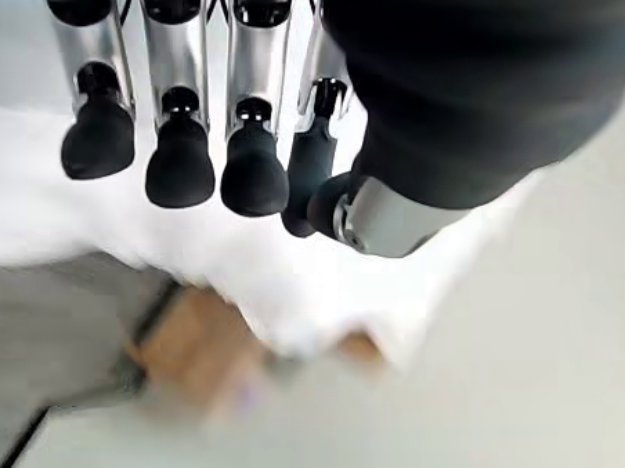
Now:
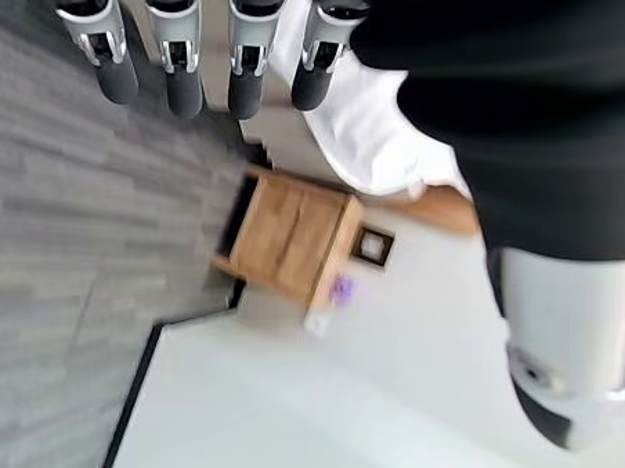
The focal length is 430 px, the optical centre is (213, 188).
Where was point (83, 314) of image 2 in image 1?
out of view
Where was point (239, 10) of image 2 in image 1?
on the gripper
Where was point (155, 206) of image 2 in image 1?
[66, 298]
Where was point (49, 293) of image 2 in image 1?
out of view
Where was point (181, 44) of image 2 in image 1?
on the gripper
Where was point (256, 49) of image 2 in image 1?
on the gripper
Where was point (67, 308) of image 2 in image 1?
out of view
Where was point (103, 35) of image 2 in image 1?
on the gripper
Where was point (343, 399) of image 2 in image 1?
out of view
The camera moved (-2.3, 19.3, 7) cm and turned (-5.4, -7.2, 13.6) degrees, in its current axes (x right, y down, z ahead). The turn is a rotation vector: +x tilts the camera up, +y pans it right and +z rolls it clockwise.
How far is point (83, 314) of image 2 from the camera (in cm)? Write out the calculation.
In image 1: out of view, so can't triangulate
Depth by eye ≈ 100.8 cm
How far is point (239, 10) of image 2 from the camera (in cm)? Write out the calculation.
In image 1: it moves with the camera, so can't triangulate
Depth by eye ≈ 12.4 cm
